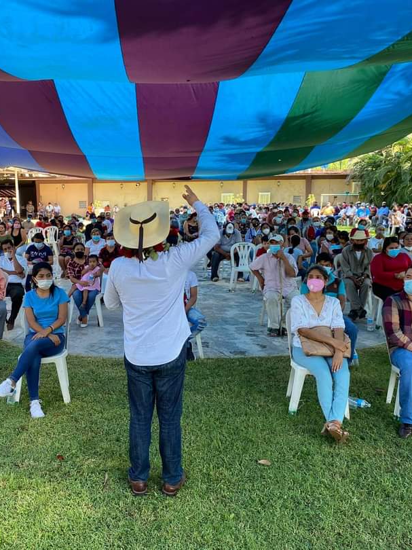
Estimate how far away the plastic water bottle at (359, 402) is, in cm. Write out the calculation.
Endpoints: (348, 401), (371, 406)
Actual size: about 19.7 cm
Size in the image = sqrt((371 - 348)^2 + (406 - 401)^2) = 24 px
Focal length: about 480 px
Depth = focal length * actual size / size in the image = 480 * 19.7 / 24 = 394.0 cm
